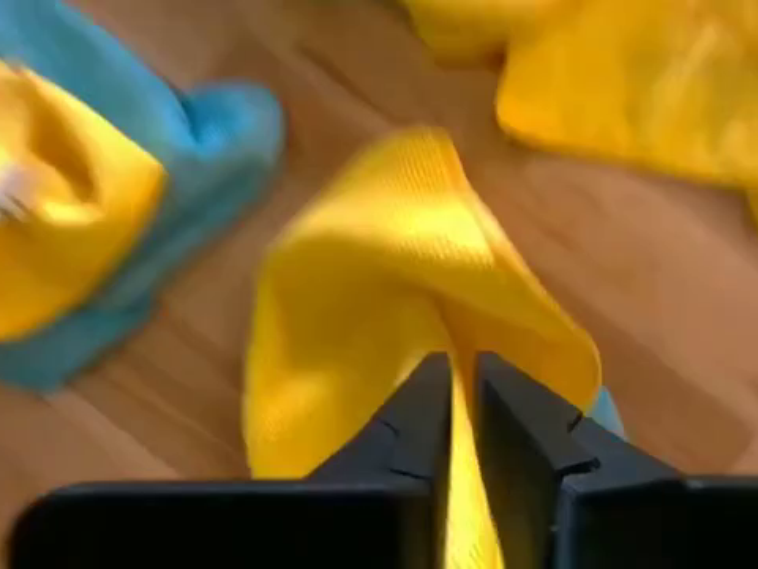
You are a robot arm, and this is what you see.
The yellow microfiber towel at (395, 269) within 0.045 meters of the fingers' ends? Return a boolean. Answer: False
